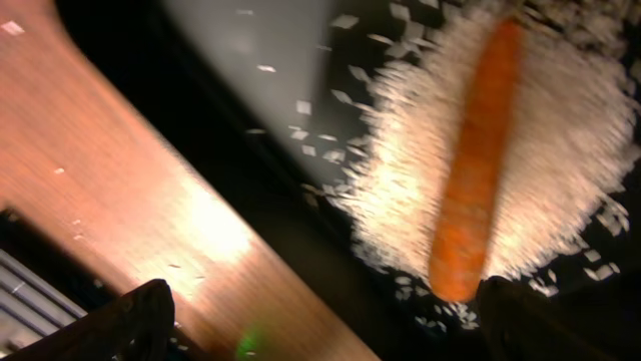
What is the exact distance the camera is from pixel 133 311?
0.08m

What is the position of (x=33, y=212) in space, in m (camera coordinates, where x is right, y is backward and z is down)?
(-0.182, -0.202, 0.019)

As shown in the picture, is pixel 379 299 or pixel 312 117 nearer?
pixel 312 117

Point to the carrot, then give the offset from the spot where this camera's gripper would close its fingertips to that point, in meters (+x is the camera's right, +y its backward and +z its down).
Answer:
[476,171], offset (0.064, -0.037, -0.038)

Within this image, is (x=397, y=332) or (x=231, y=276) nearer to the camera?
(x=397, y=332)

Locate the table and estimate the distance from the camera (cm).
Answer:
[130, 171], 18.2 cm

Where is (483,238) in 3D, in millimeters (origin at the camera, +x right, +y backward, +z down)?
(70, -143, 25)

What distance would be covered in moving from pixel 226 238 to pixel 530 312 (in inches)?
6.31

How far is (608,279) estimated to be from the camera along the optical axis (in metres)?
0.17

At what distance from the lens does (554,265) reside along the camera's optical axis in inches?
6.78

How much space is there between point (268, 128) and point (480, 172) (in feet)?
0.32

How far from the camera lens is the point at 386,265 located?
0.18m

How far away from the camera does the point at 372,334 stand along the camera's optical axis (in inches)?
6.59

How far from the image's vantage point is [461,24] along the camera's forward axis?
0.13 metres

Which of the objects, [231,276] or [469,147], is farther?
[231,276]

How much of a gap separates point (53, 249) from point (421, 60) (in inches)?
9.93

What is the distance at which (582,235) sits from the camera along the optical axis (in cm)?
16.3

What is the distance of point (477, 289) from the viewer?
0.526 ft
